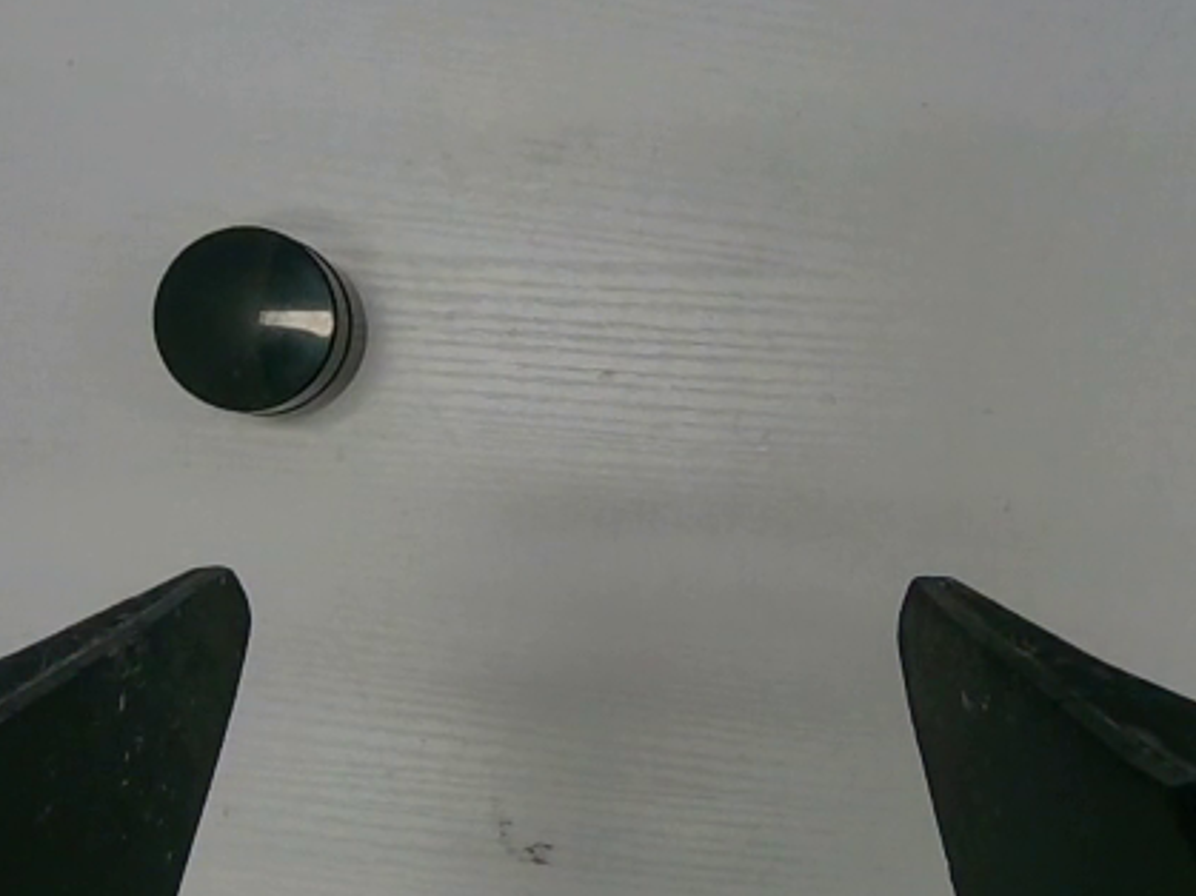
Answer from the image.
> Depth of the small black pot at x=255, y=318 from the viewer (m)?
0.267
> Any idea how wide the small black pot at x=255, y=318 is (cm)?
4.7
